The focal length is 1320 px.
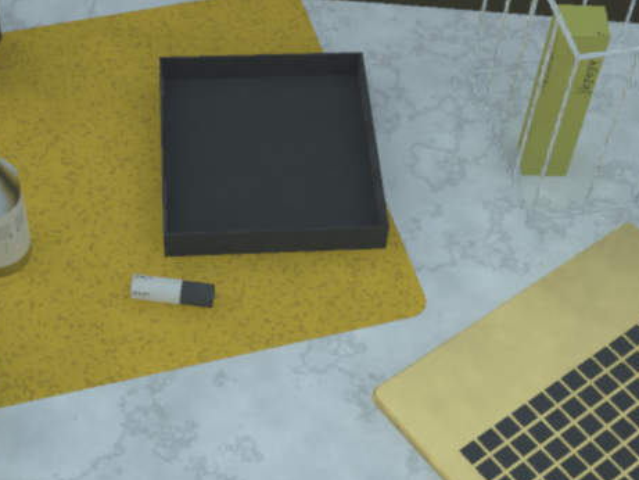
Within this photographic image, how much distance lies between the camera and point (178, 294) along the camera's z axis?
1.13m

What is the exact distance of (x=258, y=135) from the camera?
1.26 meters

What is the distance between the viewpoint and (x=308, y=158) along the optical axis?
49.18 inches

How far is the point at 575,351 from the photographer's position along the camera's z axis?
112.7cm

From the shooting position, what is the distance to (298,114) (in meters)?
1.28

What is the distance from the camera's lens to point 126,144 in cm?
125.0

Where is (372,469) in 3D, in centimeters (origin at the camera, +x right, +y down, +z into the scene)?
(4.2, 18.4, 106.2)

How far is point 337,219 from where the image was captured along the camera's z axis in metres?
1.21

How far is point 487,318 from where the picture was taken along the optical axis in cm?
114.2

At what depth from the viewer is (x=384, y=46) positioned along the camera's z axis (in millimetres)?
1351
